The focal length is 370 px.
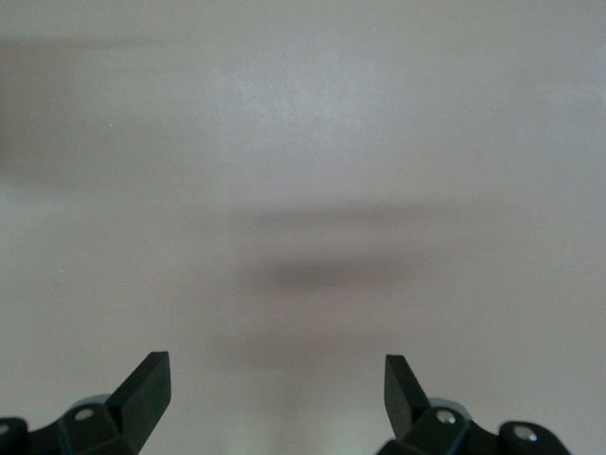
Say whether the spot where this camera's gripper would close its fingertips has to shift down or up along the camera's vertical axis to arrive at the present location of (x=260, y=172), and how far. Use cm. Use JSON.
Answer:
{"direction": "up", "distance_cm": 14.2}

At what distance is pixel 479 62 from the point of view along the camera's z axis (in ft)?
1.661

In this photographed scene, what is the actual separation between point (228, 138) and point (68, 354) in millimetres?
449

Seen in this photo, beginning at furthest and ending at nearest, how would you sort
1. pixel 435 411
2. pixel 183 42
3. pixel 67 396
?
pixel 67 396 → pixel 183 42 → pixel 435 411

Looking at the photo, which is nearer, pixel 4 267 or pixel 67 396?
pixel 4 267

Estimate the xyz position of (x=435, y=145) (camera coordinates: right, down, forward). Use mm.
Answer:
(188, -121, 529)

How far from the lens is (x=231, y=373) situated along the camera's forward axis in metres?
0.607

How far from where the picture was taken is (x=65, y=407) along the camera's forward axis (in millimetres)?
626

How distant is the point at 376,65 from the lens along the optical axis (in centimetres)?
51.1

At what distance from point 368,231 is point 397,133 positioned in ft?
0.491

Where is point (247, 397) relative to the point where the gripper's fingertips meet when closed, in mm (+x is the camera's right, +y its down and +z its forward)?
(-87, 225, 452)

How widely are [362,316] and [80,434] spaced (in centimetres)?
51.5

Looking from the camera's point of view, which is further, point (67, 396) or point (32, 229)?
point (67, 396)

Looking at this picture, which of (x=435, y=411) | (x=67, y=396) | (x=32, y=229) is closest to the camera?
(x=435, y=411)

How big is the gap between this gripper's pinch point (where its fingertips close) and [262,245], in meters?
0.405

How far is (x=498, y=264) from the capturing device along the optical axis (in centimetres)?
56.2

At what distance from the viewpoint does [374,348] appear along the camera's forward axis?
1.945 ft

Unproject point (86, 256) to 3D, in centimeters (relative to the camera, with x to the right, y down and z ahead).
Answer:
(-34.5, 4.3, 57.4)

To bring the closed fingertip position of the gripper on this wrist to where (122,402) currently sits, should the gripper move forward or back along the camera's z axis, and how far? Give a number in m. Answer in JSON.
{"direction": "back", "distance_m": 0.048}

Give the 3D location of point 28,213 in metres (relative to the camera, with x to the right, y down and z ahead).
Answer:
(-0.429, -0.024, 0.562)

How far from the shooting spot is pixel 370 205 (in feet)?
1.800

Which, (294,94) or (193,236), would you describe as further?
(193,236)

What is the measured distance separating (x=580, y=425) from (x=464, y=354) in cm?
24.3

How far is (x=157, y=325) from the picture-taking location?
594 millimetres

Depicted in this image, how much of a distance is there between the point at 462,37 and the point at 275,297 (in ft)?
1.518

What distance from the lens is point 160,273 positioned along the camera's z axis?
57.6 cm

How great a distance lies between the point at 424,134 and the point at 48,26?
0.552 meters
